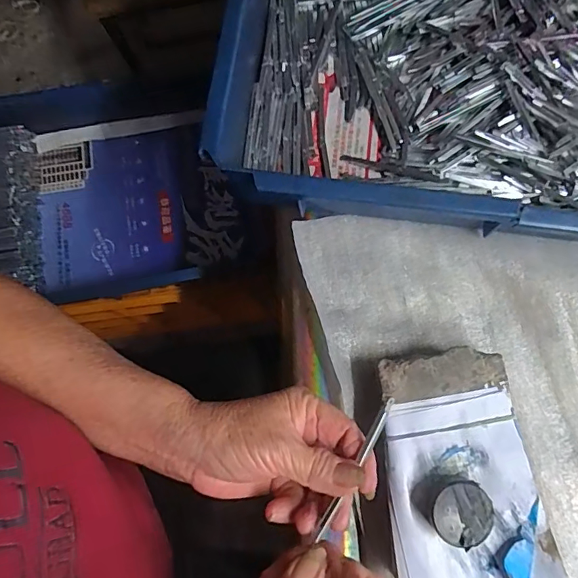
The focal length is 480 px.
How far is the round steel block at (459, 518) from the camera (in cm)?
30.4
